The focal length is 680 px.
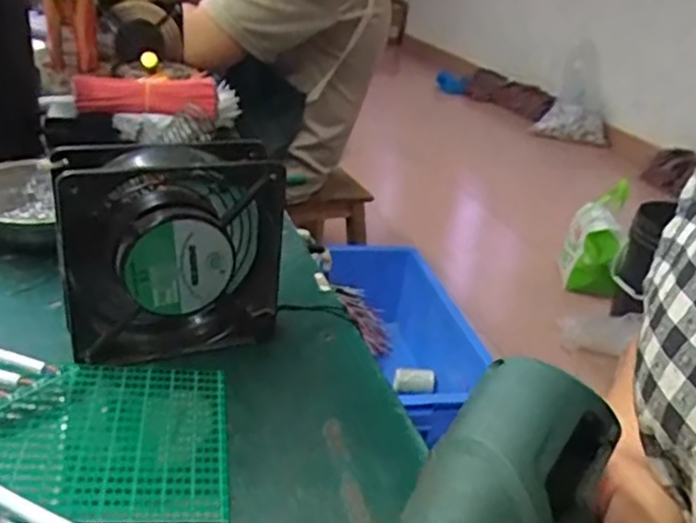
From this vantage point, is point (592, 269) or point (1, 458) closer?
point (1, 458)

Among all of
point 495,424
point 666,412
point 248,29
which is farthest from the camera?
point 248,29

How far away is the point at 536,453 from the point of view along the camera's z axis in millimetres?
178

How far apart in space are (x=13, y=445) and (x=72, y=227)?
11.1 centimetres

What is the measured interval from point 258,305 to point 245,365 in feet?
0.123

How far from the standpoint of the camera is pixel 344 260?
1.307 metres

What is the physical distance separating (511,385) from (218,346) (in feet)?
0.840

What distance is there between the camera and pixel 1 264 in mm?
491

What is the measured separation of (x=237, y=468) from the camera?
0.325 metres

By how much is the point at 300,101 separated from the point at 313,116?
0.040 m

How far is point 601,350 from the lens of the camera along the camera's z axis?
2.082m

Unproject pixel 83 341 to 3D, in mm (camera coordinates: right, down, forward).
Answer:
(-147, 44, 375)

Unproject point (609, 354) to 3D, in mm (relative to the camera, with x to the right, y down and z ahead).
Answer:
(786, 279, 2034)

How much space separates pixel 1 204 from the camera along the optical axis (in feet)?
1.798

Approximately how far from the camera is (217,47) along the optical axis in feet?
3.688

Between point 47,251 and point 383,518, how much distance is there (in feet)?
1.070

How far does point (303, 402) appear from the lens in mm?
382

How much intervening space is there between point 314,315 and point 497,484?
0.942 ft

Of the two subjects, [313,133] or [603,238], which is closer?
[313,133]

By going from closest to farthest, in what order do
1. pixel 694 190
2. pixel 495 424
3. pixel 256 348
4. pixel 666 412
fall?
pixel 495 424, pixel 666 412, pixel 694 190, pixel 256 348

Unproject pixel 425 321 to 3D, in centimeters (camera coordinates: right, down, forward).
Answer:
(15.6, 12.1, 135.3)

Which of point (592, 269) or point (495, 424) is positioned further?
point (592, 269)

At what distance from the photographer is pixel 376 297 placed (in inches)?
52.77
